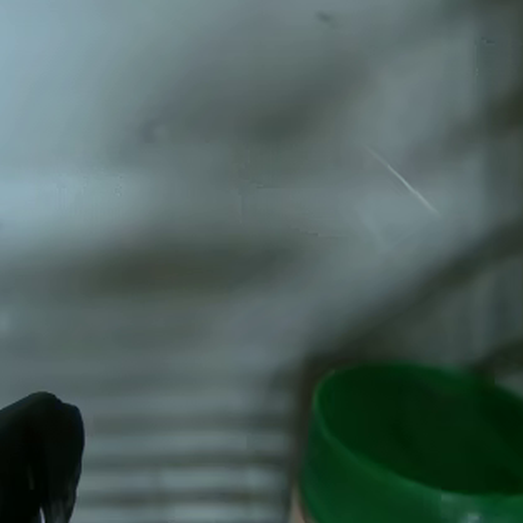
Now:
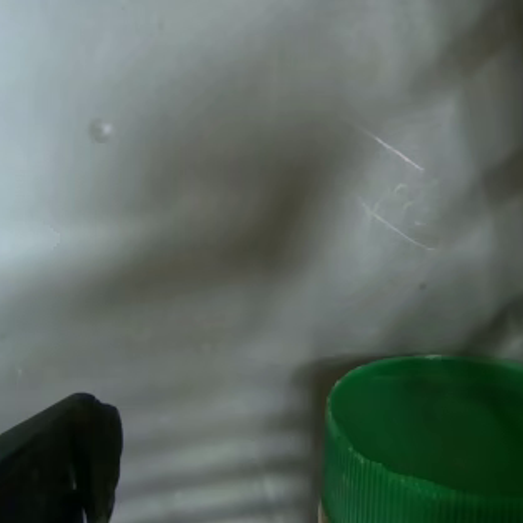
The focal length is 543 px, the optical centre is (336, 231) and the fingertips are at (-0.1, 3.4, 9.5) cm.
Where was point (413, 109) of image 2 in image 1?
[437, 158]
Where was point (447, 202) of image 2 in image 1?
[456, 246]
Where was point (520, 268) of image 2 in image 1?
[513, 318]
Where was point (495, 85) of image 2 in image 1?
[517, 150]
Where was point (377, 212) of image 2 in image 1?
[388, 241]
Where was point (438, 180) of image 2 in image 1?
[451, 225]
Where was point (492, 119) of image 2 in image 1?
[509, 178]
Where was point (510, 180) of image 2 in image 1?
[516, 239]
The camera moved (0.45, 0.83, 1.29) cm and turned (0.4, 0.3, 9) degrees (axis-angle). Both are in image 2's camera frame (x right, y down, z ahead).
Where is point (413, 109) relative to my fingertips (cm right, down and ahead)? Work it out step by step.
In image 1: (437, 158)
Lens distortion: small
Corrected for the turn = (437, 158) rotated by (-0.4, -0.3, -9) degrees = (422, 147)
Parallax in y = 147 - 109 = 38 px
Pixels from centre = 147 - 231 = -84 px
Depth = (focal length · move down - pixels from centre · move ahead) / parallax = (543 · 0.83 - (-84) · 1.29) / 38 = (450.69 - (-108.36)) / 38 = 559.05 / 38 = 14.7 cm
Right of the camera = (x - centre x) · depth / focal length = (413 - 336) · 14.7 / 543 = 2.1 cm
Down from the camera = (y - centre y) · depth / focal length = (109 - 231) · 14.7 / 543 = -3.3 cm
From the fingertips = (right, down, depth) - fingertips = (2.1, -3.3, 14.7) - (-0.1, 3.4, 9.5) = (2.2, -6.7, 5.2) cm
Between the fingers? no
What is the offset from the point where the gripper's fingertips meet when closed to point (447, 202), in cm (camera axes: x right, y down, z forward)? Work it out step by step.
In image 1: (456, 246)
Lens distortion: small
Corrected for the turn = (456, 246) rotated by (-0.4, -0.3, -9) degrees = (454, 231)
Parallax in y = 231 - 202 = 29 px
Pixels from centre = 231 - 231 = 0 px
Depth = (focal length · move down - pixels from centre · move ahead) / parallax = (543 · 0.83 - 0 · 1.29) / 29 = (450.69 - 0) / 29 = 450.69 / 29 = 15.5 cm
Right of the camera = (x - centre x) · depth / focal length = (447 - 336) · 15.5 / 543 = 3.2 cm
Down from the camera = (y - centre y) · depth / focal length = (202 - 231) · 15.5 / 543 = -0.8 cm
From the fingertips = (right, down, depth) - fingertips = (3.2, -0.8, 15.5) - (-0.1, 3.4, 9.5) = (3.3, -4.2, 6.0) cm
Between the fingers? no
